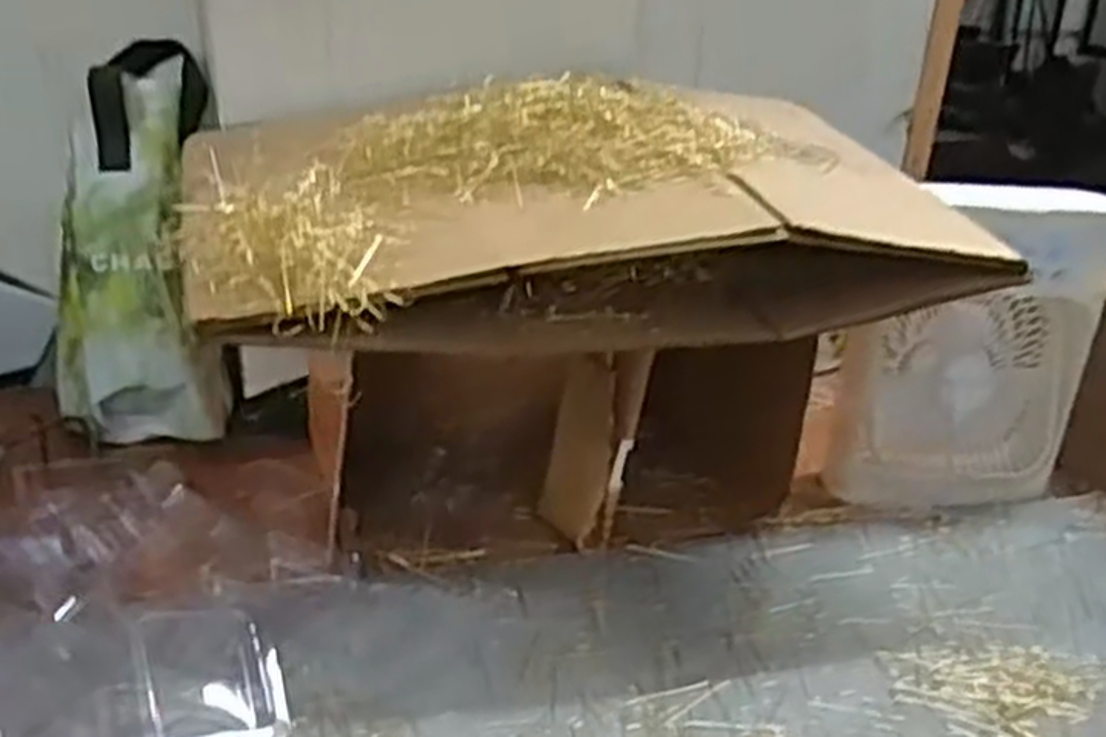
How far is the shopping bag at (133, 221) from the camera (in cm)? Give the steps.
Edge pixels: (156, 49), (171, 439)
True span ~ 31.3 cm
Apparent span = sqrt((171 - 156)**2 + (439 - 49)**2) = 390 px
Focal length ~ 1110 px
Distance = focal length * true span / apparent span = 1110 * 31.3 / 390 = 89.1 cm
